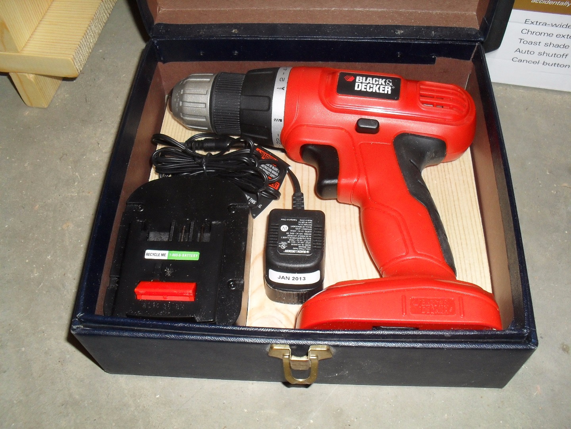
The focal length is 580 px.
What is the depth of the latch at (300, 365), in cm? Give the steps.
Edges: (268, 354), (332, 355)
Physical size ~ 3.5 cm
Size in pixels = sqrt((332 - 268)**2 + (355 - 354)**2) = 64 px
Distance = focal length * physical size / size in pixels = 580 * 3.5 / 64 = 31.7 cm
